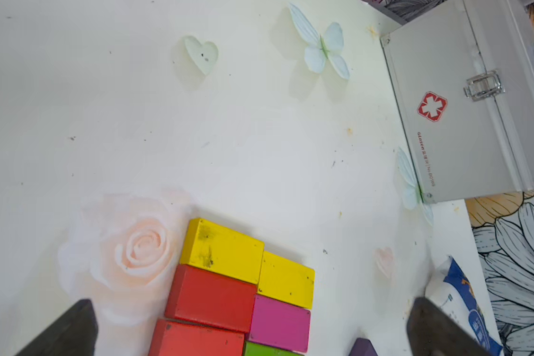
Question: What is the distance that the fingertips are from the rectangle @ [195, 355]? Roughly is fine. Reply in plain English.
Answer: 133 millimetres from the fingertips.

